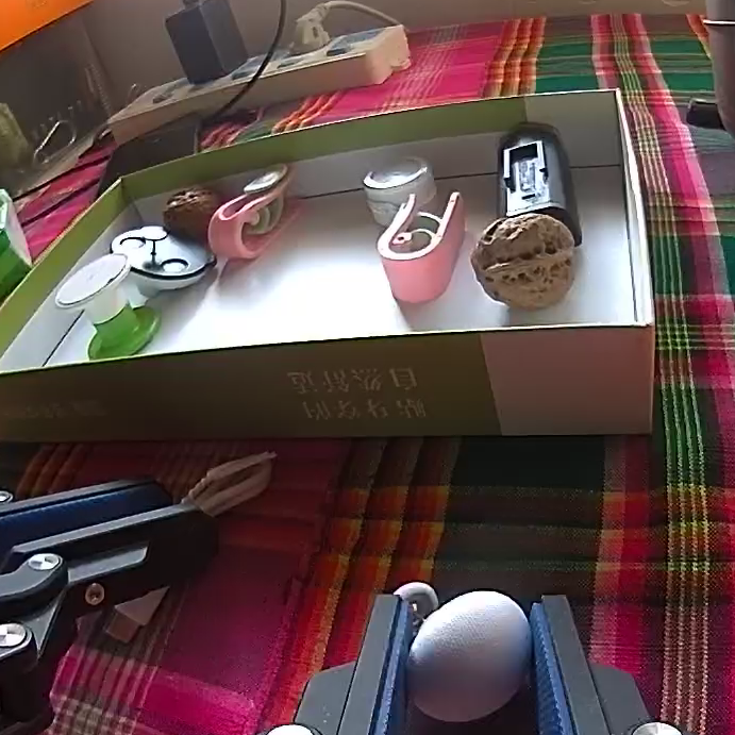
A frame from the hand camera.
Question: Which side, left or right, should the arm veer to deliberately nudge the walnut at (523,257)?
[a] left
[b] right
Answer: [b] right

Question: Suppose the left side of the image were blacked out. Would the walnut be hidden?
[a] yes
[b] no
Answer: [b] no

